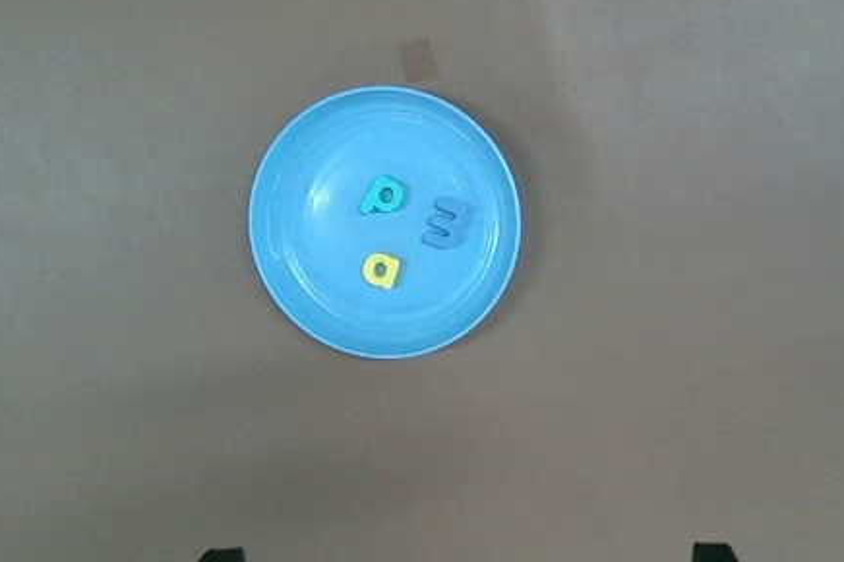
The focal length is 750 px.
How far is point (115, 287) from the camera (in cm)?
57.2
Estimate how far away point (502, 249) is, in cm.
56.0
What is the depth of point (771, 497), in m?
0.598
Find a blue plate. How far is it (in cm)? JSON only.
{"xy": [384, 210], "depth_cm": 56.1}
